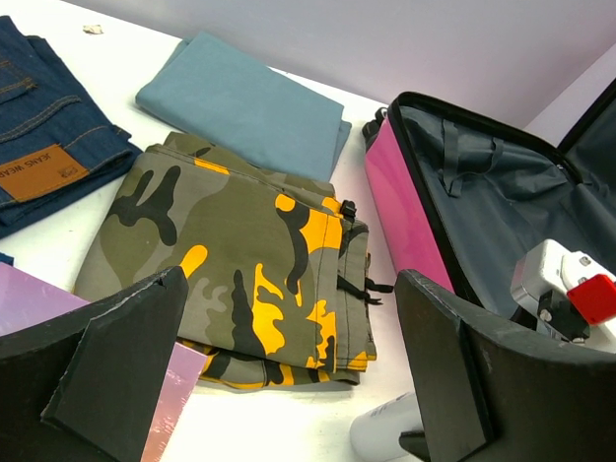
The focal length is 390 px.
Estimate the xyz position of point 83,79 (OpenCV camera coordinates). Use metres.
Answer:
(-0.286, -0.193, 0.485)

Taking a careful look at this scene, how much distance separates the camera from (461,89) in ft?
2.627

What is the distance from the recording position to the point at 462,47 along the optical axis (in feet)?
2.381

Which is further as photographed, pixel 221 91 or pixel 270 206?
pixel 221 91

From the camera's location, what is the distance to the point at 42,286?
286 millimetres

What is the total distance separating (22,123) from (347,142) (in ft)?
1.458

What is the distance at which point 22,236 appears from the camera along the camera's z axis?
1.126 feet

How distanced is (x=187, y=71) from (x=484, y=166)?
0.511 meters

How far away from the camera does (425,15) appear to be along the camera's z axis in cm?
66.5

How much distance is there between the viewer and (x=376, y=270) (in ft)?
1.645

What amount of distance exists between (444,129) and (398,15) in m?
0.217

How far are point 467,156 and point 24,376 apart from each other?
69.0 centimetres

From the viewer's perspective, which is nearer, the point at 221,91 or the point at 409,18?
the point at 221,91

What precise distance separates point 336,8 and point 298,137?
0.247 metres

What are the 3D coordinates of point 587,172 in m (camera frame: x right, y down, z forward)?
(0.519, -0.108, 0.716)

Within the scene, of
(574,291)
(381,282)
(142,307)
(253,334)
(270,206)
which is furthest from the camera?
(381,282)

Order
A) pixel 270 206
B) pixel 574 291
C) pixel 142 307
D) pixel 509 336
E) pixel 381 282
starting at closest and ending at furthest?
pixel 509 336 < pixel 142 307 < pixel 574 291 < pixel 270 206 < pixel 381 282

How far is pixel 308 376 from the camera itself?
0.360 meters

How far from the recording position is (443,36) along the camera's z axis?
70.2 centimetres

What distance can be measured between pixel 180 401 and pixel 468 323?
265 millimetres

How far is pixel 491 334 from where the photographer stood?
0.268 ft

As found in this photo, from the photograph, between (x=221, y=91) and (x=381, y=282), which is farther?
(x=221, y=91)

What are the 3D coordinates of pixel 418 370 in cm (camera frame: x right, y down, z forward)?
(3.5, 4.4, 12.2)
